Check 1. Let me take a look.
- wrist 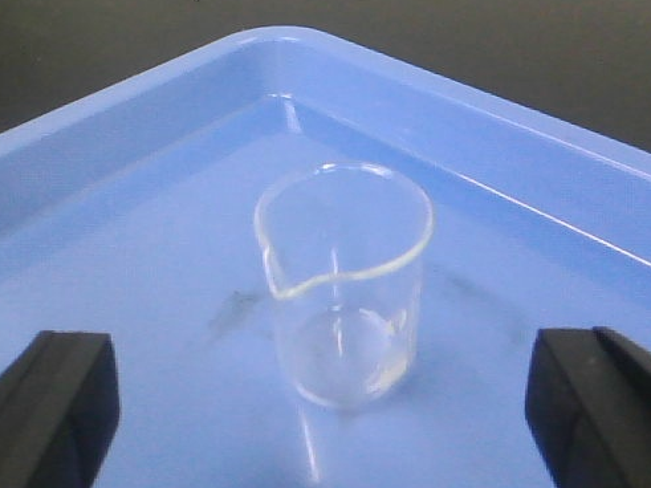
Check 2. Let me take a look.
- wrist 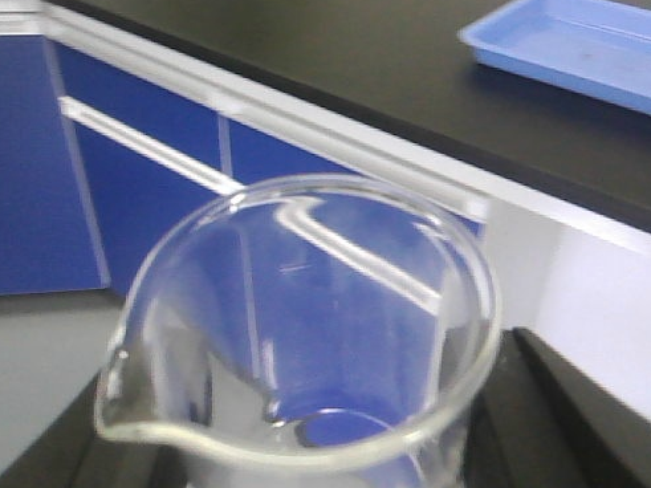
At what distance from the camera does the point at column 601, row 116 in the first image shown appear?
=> 329 millimetres.
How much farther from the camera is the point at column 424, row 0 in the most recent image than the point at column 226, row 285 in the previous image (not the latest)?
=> 677 millimetres.
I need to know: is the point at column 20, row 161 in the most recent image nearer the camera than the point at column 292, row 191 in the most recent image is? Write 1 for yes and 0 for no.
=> 0
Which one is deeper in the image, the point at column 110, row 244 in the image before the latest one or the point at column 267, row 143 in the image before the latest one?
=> The point at column 267, row 143 in the image before the latest one.
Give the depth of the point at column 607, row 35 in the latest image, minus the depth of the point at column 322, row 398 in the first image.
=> 610 millimetres.
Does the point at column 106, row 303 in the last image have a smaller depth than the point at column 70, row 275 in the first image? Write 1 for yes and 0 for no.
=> 0
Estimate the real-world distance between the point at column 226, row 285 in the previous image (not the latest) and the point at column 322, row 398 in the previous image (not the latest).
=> 61 millimetres.
